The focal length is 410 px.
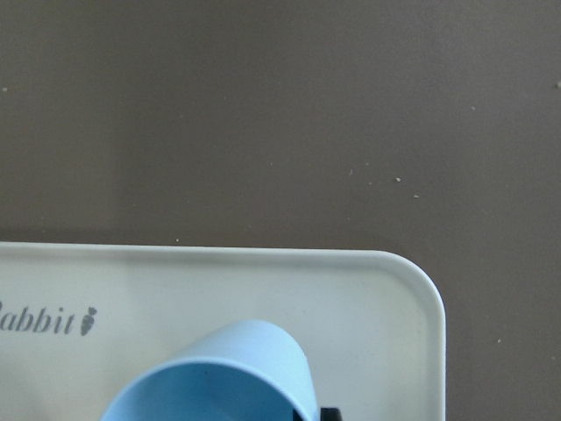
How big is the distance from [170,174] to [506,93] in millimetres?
188

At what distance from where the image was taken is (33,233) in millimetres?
242

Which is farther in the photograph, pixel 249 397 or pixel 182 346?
pixel 182 346

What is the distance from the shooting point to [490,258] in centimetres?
21.1

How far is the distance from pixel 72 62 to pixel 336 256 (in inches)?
7.66

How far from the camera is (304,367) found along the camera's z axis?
0.676 ft

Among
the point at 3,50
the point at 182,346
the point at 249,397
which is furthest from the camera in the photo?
the point at 3,50

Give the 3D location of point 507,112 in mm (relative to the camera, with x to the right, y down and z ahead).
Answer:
(119, -51, 213)

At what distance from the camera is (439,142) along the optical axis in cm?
21.6

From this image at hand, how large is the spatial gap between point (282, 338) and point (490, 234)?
0.397 feet

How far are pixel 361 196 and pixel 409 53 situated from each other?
8.2 centimetres

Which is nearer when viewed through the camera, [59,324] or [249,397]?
[249,397]

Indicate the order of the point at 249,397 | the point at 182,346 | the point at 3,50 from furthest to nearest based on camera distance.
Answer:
the point at 3,50 → the point at 182,346 → the point at 249,397

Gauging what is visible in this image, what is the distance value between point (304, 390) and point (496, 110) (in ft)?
0.561

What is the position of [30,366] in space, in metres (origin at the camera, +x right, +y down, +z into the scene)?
(-0.147, 0.092, 0.237)

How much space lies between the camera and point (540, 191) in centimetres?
20.9

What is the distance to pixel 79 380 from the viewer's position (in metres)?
0.233

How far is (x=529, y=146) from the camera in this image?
21.1 centimetres

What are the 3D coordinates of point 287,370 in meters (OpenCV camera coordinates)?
(0.002, 0.072, 0.180)

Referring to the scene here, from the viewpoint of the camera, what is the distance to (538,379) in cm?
20.5

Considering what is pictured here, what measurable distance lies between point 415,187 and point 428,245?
0.031m

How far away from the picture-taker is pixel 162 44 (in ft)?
0.780

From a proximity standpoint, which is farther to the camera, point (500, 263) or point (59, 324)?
point (59, 324)
